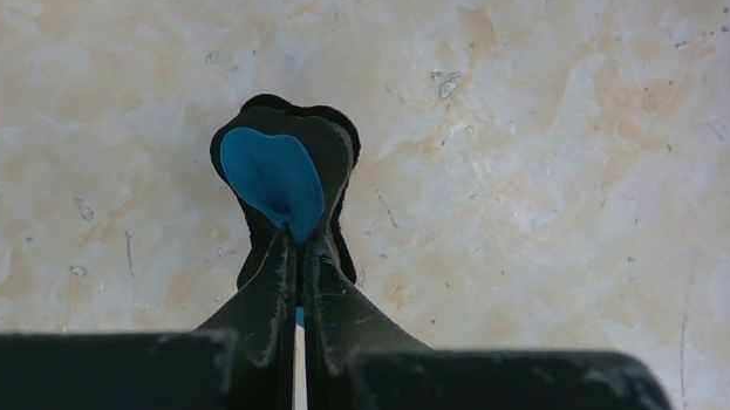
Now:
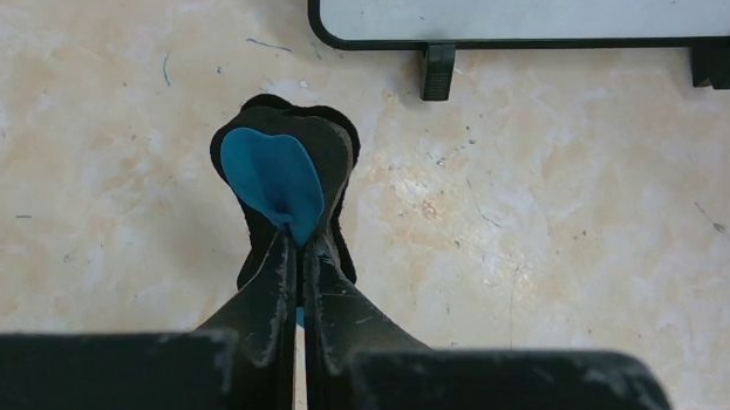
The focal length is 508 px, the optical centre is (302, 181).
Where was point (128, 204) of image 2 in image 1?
[296, 7]
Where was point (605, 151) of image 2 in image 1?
out of view
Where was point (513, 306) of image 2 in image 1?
[708, 233]
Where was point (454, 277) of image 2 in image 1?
[653, 185]
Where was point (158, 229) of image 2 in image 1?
[327, 47]
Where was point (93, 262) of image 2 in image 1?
[240, 70]
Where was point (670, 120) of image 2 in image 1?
out of view
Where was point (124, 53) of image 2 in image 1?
out of view
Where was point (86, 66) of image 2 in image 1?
out of view
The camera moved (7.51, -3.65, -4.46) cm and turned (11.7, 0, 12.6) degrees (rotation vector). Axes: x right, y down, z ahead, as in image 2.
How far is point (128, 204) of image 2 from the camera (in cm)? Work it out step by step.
Match in image 1: (296, 7)
Lens distortion: small
Corrected for the turn = (296, 7) rotated by (-11.7, 0, -12.6) degrees = (271, 121)
Shift in x = 271 - 128 = 143 px
Pixels from centre = 271 - 302 = -31 px
Depth = (focal length · move right - pixels from centre · move ahead) / shift = (508 · 7.51 - (-31) · (-4.46)) / 143 = (3815.08 - 138.26) / 143 = 3676.82 / 143 = 25.7 cm
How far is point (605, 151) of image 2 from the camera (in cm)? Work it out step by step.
Match in image 1: out of view, so can't triangulate
Depth by eye ≈ 27.1 cm
